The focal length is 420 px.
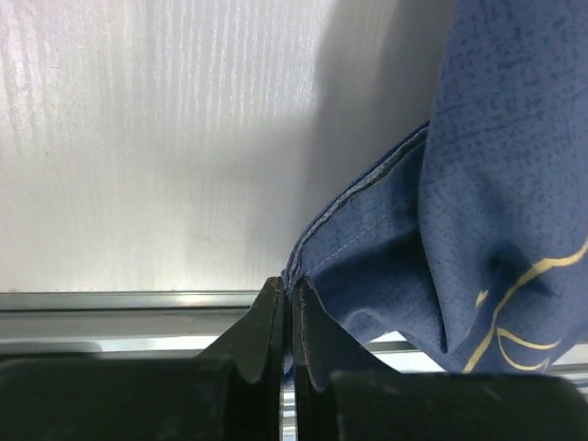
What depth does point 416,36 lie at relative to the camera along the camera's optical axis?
159 millimetres

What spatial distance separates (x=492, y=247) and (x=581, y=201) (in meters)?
0.034

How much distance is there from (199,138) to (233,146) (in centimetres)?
1.4

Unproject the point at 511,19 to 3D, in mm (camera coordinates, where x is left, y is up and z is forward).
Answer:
(-65, 60, 125)

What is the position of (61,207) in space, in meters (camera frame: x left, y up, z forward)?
(0.094, 0.005, 0.165)

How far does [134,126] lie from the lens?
0.155 m

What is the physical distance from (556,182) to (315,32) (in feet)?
0.326

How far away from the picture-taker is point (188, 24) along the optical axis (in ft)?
0.468

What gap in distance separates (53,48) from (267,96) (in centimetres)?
7.5

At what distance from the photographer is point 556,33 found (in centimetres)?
12.6

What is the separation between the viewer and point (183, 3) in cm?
13.9

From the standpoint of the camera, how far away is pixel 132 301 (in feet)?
0.635

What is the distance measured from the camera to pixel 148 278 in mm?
189

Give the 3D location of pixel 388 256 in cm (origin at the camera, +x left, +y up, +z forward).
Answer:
(-3.9, -1.5, 17.1)

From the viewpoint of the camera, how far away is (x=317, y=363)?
73 millimetres

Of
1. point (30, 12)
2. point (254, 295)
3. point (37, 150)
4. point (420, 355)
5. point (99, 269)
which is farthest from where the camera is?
point (420, 355)

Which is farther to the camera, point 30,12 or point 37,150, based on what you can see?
point 37,150

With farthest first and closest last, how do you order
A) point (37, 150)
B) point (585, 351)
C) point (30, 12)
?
point (585, 351)
point (37, 150)
point (30, 12)

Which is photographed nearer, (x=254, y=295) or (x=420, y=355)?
(x=254, y=295)

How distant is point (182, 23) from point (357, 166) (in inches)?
3.47

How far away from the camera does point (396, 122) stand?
175mm

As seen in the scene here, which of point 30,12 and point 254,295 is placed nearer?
point 30,12

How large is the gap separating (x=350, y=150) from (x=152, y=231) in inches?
3.61
